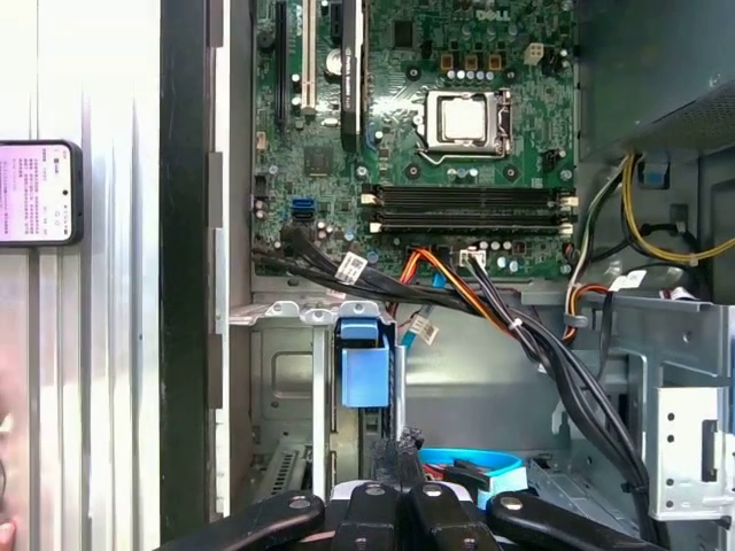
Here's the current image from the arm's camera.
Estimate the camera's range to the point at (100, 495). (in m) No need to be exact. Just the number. 0.36
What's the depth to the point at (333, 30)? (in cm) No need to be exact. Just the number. 34
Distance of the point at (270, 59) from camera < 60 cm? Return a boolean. true
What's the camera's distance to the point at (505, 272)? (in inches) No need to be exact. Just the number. 14
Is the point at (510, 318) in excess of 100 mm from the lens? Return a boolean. true
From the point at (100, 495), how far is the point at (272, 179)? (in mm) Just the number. 284
